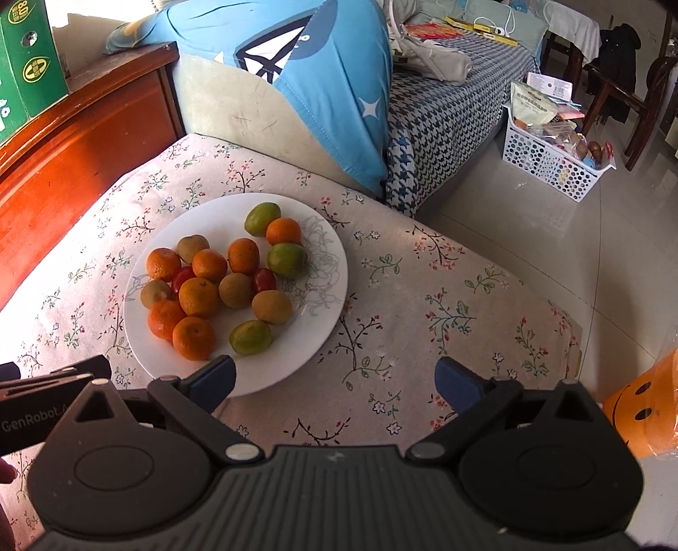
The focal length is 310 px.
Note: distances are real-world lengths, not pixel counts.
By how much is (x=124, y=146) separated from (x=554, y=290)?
3.050 feet

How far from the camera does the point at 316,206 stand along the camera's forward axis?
0.308 m

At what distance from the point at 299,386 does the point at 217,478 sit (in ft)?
0.575

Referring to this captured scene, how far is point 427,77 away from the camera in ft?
1.537

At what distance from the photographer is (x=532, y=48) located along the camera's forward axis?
0.973 metres

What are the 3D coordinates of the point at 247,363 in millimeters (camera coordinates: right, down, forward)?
(-63, 56, 217)

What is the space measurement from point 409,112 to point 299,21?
0.732 ft

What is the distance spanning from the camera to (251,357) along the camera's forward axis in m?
0.220

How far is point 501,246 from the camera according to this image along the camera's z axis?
0.735 m

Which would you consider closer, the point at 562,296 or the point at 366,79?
the point at 366,79

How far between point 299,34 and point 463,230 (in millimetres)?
667

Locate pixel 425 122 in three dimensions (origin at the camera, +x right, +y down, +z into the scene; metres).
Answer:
(0.136, -0.242, 0.411)

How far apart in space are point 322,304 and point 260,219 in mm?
97

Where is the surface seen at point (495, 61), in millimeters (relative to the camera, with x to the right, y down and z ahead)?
(504, -698, 703)

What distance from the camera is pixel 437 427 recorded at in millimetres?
198

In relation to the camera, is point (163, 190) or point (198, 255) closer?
point (198, 255)

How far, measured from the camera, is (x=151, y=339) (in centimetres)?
22.5

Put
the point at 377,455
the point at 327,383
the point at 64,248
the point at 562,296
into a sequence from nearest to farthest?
the point at 377,455, the point at 327,383, the point at 64,248, the point at 562,296

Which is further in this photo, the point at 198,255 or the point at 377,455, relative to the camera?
the point at 198,255

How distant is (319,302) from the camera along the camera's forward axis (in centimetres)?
24.0

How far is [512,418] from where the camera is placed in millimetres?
73

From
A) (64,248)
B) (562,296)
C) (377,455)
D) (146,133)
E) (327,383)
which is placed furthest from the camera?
(562,296)

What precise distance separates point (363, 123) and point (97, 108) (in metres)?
0.340
